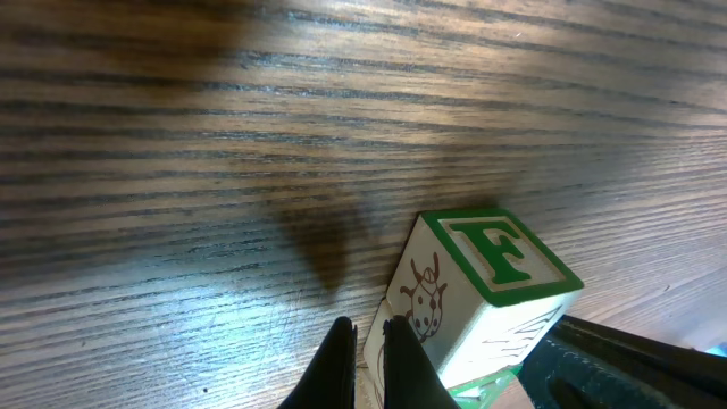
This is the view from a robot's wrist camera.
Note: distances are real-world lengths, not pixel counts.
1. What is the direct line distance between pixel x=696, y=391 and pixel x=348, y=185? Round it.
Estimated: 9 cm.
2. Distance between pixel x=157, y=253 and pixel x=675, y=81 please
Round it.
~13 cm
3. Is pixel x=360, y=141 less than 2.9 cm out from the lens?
No
